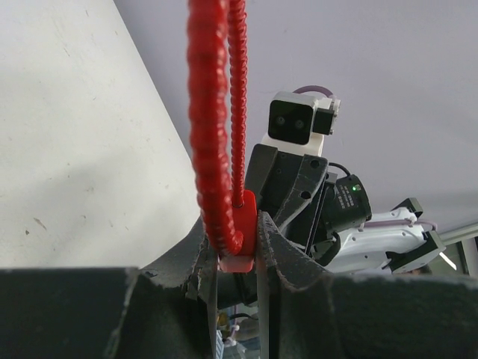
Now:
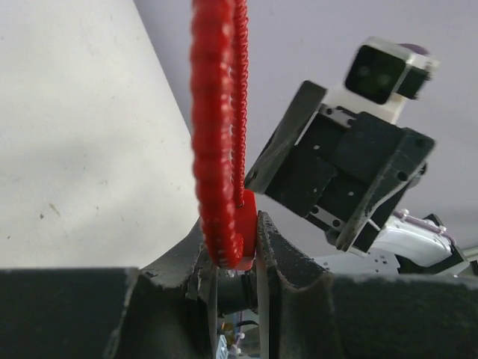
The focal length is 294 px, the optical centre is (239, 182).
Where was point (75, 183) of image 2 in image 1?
[59, 194]
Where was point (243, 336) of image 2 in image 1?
[237, 328]
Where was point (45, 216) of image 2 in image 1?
[30, 232]
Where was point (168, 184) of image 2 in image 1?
[156, 184]
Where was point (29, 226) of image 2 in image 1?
[14, 243]
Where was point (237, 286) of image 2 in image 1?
[230, 282]
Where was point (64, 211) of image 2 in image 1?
[50, 224]
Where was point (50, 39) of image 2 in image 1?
[22, 42]
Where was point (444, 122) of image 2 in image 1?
[428, 108]
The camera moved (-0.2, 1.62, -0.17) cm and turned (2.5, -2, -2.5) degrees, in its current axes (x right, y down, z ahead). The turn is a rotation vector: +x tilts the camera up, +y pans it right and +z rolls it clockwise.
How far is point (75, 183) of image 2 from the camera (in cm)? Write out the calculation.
Match in image 1: (59, 194)
Lens distortion: small
With the camera's turn undone = (59, 194) rotated by (-2.5, 2, 2.5) degrees = (72, 199)
Disparity in y = 199 − 183 = 16 px
Pixels from centre = 199 − 182 = 17 px
Depth = (focal length × move down − pixels from centre × move ahead) ÷ disparity = (294 × 1.62 − 17 × (-0.17)) ÷ 16 = (476.28 − (-2.89)) ÷ 16 = 479.17 ÷ 16 = 29.9 cm
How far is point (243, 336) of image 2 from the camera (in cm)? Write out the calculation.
Match in image 1: (237, 328)
Lens distortion: small
With the camera's turn undone = (237, 328) rotated by (-2.5, 2, 2.5) degrees = (241, 344)
Disparity in y = 344 − 336 = 8 px, too small to triangulate
Estimated depth ≈ 58.7 cm
